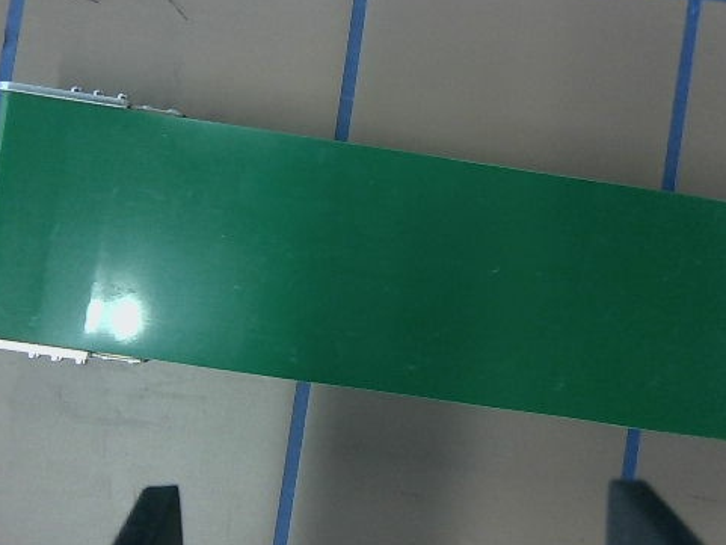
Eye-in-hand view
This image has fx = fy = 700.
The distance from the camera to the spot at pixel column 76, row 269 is 16.5 in.
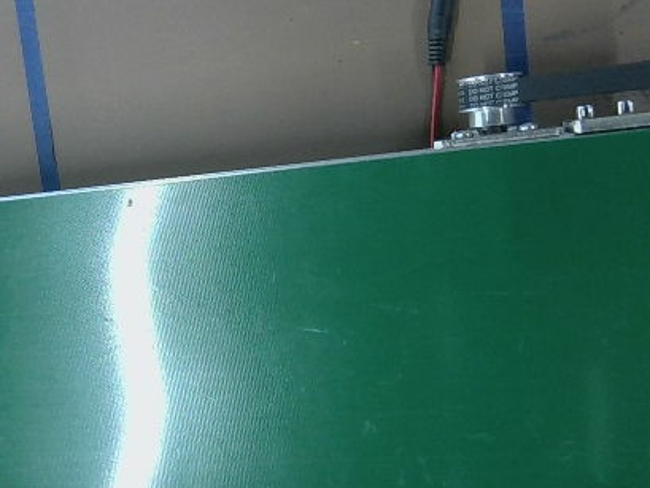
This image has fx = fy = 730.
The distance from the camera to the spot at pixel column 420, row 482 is 12.0 in.
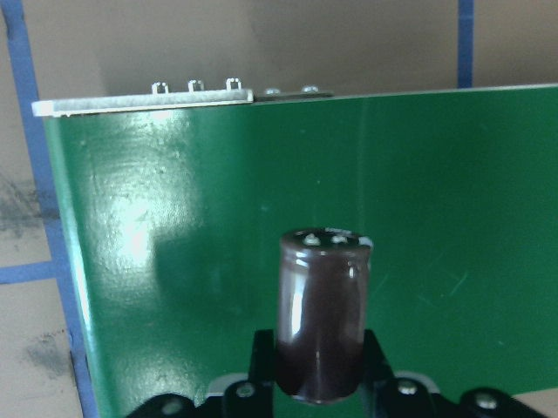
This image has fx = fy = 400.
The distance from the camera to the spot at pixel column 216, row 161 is 6.3 in.
